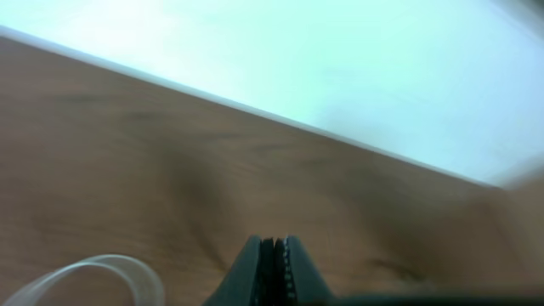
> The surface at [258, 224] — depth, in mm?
The depth is 411 mm.
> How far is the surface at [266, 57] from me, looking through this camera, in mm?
About 466 mm.
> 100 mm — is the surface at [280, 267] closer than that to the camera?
yes
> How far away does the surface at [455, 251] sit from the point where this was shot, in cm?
The surface at [455, 251] sits about 58.0 cm away.
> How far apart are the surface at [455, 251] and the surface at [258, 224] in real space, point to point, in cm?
It's about 45.2 cm.
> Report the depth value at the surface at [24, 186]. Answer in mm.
307 mm, roughly.
